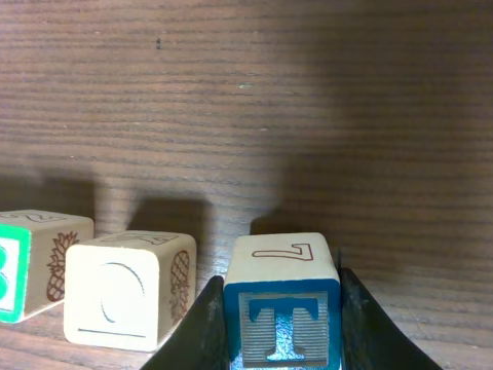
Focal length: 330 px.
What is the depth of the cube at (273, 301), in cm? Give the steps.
True span ≈ 2.8 cm
Endpoints: (224, 301), (340, 301)
Span in pixels = 340 - 224 = 116 px
Depth = focal length · true span / span in pixels = 330 · 2.8 / 116 = 8.0 cm
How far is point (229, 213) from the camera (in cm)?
12.3
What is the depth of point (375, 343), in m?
0.059
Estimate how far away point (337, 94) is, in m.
0.118
